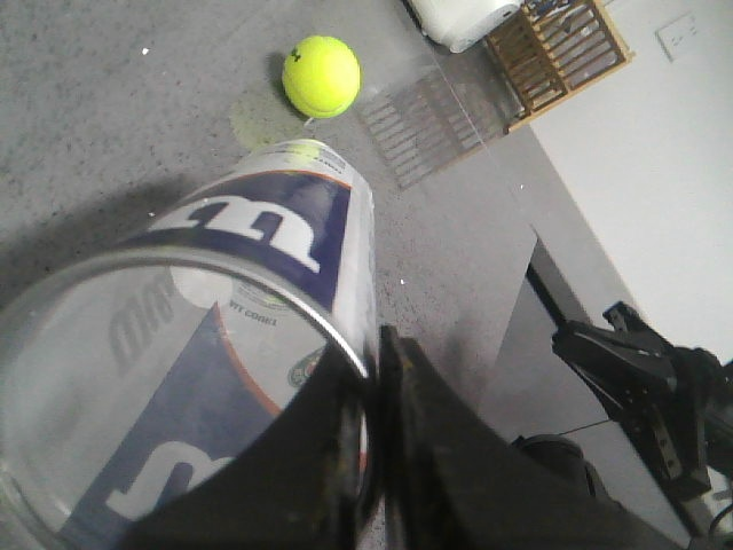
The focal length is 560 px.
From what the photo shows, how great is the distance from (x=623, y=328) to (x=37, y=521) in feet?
1.21

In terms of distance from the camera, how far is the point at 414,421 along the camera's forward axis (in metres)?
0.08

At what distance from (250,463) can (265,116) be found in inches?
15.43

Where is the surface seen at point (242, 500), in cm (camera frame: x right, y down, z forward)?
(-1.4, 2.7, 6.1)

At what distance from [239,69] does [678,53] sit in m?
1.10

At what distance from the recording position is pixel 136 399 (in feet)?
0.47

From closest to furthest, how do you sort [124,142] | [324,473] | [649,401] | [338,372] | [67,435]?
1. [324,473]
2. [338,372]
3. [67,435]
4. [124,142]
5. [649,401]

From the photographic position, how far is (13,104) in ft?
0.86

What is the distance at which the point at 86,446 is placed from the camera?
13.0 cm

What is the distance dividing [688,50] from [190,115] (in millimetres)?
1183

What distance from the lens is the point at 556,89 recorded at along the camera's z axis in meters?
1.15

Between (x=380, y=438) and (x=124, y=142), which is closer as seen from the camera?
(x=380, y=438)

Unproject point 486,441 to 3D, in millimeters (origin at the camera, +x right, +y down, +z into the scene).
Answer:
(16, 26, 76)

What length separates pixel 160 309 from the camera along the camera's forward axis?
15.6 cm

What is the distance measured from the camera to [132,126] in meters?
0.32

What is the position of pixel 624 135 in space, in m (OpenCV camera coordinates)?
(0.576, -0.255, 1.267)

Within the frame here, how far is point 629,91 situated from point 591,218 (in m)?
0.29

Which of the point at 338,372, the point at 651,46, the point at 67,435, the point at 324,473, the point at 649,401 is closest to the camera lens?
the point at 324,473

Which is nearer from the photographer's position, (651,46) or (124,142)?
(124,142)

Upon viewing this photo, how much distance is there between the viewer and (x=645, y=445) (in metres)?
0.36

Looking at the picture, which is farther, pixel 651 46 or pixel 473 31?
pixel 651 46

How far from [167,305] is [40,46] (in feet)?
0.69

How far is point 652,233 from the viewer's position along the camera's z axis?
4.227ft
